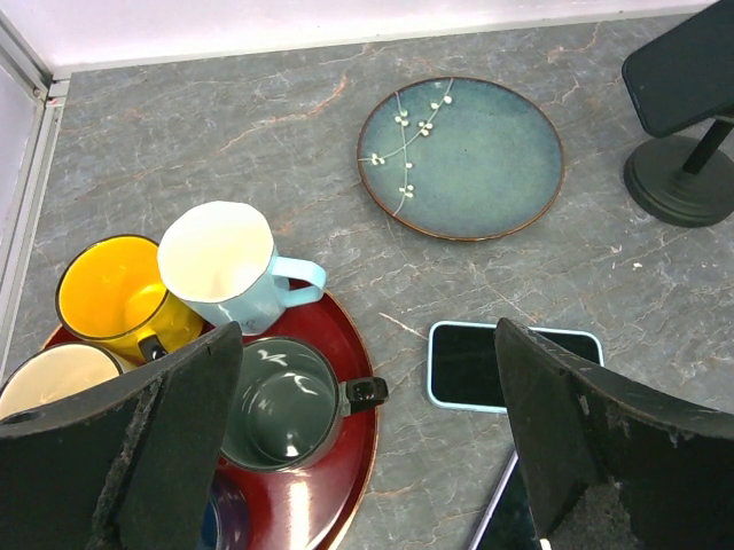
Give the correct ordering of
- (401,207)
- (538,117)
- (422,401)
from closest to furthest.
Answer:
1. (422,401)
2. (401,207)
3. (538,117)

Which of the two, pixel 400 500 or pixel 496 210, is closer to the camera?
pixel 400 500

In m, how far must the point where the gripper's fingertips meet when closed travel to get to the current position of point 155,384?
0.071

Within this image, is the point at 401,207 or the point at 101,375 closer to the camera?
the point at 101,375

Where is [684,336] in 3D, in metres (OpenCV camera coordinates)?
(0.282, 0.054, 0.404)

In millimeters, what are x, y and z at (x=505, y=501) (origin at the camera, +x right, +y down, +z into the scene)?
(101, 172, 342)

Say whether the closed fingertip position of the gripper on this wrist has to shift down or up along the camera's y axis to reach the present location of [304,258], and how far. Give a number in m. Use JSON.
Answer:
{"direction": "up", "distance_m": 0.037}

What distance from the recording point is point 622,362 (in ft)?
1.296

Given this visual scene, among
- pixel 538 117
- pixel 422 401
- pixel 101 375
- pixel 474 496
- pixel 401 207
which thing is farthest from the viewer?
pixel 538 117

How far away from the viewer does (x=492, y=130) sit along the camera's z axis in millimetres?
495

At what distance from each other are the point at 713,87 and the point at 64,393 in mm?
521

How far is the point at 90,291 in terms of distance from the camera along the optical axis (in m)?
0.358

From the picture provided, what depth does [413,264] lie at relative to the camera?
44.0cm

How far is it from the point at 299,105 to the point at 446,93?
171mm

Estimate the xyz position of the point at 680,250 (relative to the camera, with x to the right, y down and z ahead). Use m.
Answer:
(0.304, -0.026, 0.440)

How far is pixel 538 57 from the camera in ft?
1.824

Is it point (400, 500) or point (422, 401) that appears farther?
point (422, 401)

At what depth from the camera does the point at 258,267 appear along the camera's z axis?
317 mm

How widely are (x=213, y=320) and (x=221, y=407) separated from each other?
0.718 feet

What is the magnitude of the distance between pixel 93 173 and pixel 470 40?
48.0 centimetres

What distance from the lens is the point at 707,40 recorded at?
331 millimetres

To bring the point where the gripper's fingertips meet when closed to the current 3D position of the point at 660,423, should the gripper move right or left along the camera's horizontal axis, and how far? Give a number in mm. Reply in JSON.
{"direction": "right", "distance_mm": 45}

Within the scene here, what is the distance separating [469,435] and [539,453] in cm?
28.0

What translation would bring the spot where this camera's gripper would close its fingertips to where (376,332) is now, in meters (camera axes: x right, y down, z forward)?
(0.005, 0.033, 0.262)

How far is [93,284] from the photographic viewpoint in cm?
36.1

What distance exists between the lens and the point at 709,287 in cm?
42.4

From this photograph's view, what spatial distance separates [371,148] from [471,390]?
0.866 feet
